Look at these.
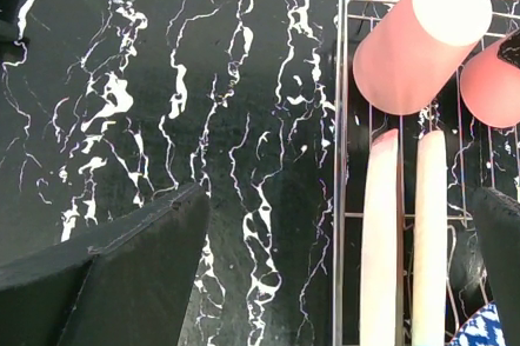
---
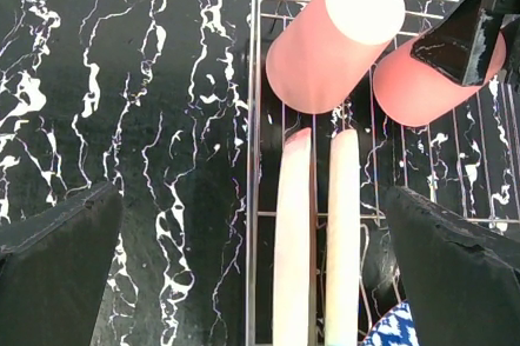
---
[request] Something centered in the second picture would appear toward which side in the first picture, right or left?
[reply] right
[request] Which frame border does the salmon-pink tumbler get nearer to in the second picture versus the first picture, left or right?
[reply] left
